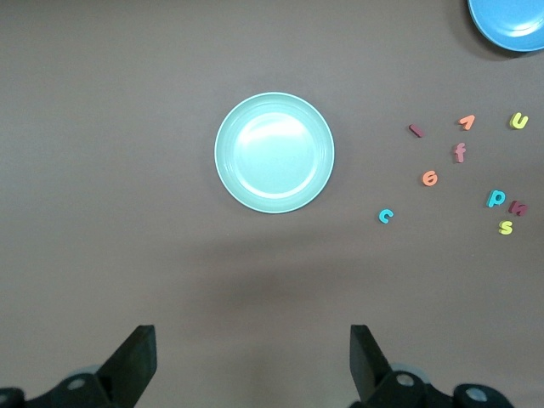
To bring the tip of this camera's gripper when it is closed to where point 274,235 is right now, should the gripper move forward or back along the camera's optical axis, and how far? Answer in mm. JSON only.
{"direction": "forward", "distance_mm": 424}

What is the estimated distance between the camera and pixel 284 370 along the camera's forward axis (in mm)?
626

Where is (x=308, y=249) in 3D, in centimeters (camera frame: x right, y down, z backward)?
(6.0, 7.5, -59.3)

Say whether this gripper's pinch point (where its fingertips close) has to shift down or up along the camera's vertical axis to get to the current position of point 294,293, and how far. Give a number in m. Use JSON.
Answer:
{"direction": "down", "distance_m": 0.095}

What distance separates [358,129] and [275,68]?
0.568 ft

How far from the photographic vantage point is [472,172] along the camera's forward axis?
1.895ft

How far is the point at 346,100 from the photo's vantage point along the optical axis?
557 mm

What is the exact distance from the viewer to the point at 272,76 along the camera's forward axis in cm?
55.0

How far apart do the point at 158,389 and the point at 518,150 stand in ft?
2.61

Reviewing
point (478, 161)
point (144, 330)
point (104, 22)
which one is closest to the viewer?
point (144, 330)

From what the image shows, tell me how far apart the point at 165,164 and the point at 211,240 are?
0.505 feet

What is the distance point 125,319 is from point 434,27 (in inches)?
29.34

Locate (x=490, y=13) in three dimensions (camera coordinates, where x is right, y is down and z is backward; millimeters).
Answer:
(353, -319, -536)

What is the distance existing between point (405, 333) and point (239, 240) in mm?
360

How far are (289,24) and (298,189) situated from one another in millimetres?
272

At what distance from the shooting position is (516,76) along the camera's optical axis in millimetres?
555

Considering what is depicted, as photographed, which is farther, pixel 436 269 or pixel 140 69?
pixel 436 269

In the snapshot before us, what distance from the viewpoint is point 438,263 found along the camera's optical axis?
23.65 inches

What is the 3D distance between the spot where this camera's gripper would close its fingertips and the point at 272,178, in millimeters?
419

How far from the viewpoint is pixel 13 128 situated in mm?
556

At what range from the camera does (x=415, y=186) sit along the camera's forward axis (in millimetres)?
580

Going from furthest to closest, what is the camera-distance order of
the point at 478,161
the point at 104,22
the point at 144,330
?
the point at 478,161 > the point at 104,22 > the point at 144,330

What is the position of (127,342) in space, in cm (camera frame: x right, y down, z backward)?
(-5.9, 5.4, -13.2)

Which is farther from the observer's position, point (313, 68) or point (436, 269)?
point (436, 269)

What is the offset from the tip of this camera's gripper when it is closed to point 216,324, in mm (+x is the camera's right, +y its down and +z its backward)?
(-98, 154, -447)

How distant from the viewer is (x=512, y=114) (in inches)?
22.19

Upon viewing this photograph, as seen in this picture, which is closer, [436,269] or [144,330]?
[144,330]
